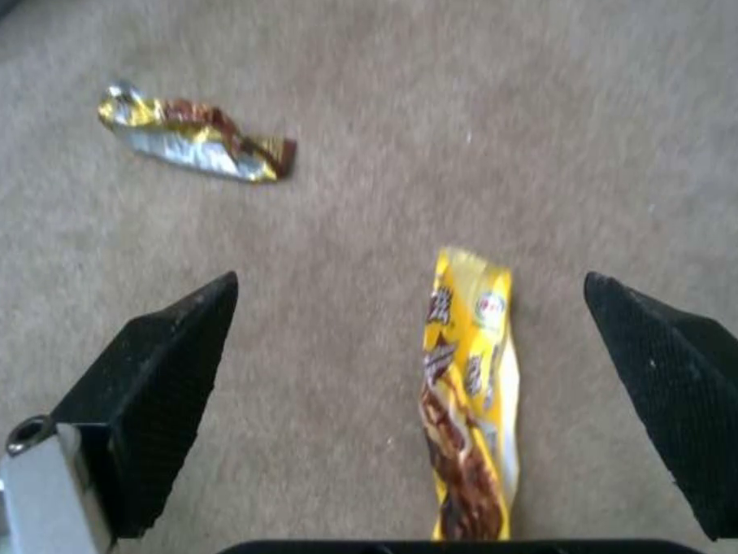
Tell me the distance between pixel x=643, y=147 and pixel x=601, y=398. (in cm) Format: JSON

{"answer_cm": 17.1}

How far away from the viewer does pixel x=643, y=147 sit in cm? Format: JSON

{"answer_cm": 32.4}

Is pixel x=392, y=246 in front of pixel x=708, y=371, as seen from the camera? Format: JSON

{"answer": false}

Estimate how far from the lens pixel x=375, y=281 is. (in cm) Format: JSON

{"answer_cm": 32.3}

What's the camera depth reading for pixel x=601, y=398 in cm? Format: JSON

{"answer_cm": 26.3}

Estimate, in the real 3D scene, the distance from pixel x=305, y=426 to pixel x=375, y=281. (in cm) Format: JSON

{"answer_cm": 10.1}

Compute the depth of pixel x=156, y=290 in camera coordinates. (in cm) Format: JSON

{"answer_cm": 36.1}

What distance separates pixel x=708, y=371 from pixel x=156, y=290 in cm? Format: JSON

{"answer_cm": 38.6}

